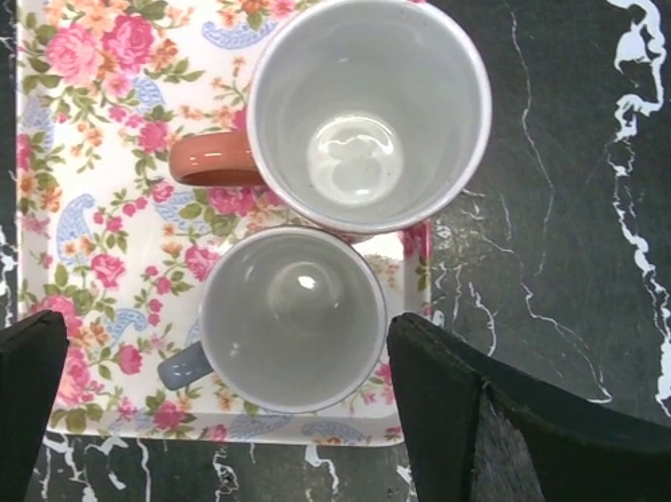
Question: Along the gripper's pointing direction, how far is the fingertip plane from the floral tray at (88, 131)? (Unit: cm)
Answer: 17.6

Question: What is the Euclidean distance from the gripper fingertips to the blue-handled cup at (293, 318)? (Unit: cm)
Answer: 15.0

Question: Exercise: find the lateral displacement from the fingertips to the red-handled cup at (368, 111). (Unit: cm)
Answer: 6.5 to the right

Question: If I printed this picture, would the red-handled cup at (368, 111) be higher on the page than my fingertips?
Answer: yes

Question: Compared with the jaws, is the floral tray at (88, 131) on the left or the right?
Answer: left

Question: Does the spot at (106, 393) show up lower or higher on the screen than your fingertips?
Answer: lower

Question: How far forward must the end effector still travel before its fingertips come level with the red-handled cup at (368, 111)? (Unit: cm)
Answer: 15.1

